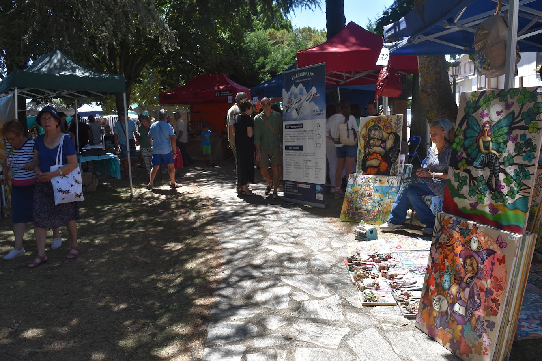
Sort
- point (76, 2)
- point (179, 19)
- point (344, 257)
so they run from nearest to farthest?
point (344, 257) → point (76, 2) → point (179, 19)

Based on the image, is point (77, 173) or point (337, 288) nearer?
point (337, 288)

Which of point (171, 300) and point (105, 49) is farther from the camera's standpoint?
point (105, 49)

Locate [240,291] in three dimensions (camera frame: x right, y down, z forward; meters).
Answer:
(-0.30, 1.07, 4.40)

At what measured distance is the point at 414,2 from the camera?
7.84 meters

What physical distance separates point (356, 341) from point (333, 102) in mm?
10653

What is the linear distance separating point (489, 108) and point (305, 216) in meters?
4.58

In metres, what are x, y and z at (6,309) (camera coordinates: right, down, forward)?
(-2.44, 1.19, 4.19)

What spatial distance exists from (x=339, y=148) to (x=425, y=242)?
3.38m

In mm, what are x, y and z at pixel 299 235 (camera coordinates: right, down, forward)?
(399, 752, 6270)

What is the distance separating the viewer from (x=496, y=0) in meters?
4.42

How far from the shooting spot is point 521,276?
277 centimetres

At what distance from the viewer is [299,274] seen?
15.7ft

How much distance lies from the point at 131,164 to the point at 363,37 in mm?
9888

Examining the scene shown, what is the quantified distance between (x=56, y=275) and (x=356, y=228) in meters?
3.64

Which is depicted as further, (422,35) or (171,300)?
(422,35)

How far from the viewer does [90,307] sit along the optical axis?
4.18 meters

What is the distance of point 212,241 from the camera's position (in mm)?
6137

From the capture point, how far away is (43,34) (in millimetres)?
11852

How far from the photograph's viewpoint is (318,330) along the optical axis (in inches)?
139

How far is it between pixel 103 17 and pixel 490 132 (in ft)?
33.3

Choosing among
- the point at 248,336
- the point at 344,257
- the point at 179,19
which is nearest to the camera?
the point at 248,336

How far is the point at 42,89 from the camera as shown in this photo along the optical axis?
327 inches
